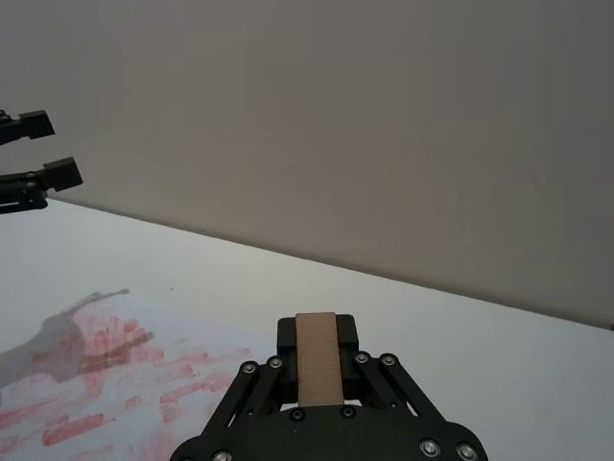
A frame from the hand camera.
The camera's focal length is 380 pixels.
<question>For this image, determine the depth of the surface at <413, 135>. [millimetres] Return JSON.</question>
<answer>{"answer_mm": 364}</answer>
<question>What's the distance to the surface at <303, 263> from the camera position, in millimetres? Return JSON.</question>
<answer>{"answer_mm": 469}</answer>
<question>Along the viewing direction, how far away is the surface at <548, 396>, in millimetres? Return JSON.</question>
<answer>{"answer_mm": 320}</answer>
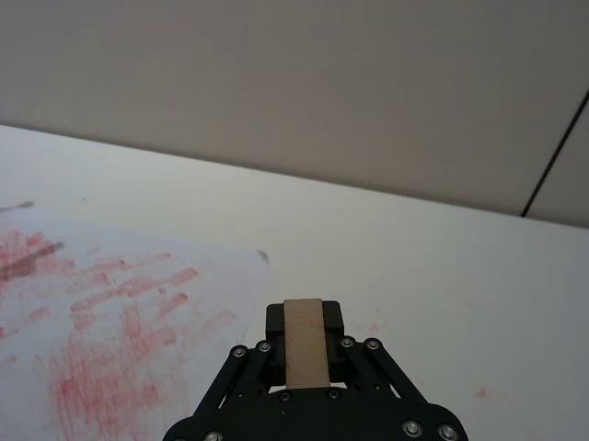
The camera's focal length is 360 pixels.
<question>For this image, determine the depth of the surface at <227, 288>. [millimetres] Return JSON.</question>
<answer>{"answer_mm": 295}</answer>
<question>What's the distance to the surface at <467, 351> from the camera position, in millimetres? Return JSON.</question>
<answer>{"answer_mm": 266}</answer>
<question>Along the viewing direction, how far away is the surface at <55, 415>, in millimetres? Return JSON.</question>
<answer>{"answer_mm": 213}</answer>
